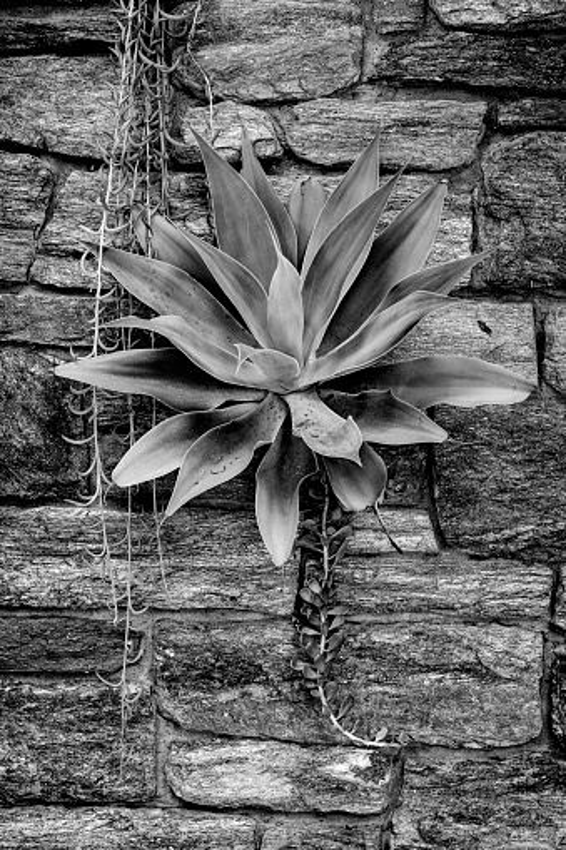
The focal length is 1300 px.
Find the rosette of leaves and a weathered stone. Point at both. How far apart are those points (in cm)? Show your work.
Rosette of leaves: pixel (288, 341), depth ≈ 189.2 cm
Weathered stone: pixel (369, 670), depth ≈ 204.0 cm
Gap across the image ≈ 52.4 cm
Depth gap = 204.0 - 189.2 = 14.8 cm
Straight-line distance = sqrt(gap across the image^2 + depth gap^2) = sqrt(52.4^2 + 14.8^2) = 54.4 cm
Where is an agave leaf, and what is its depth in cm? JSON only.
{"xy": [157, 378], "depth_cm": 192.0}
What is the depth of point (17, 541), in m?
2.045
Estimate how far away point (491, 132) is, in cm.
206.3
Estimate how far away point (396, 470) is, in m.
2.030
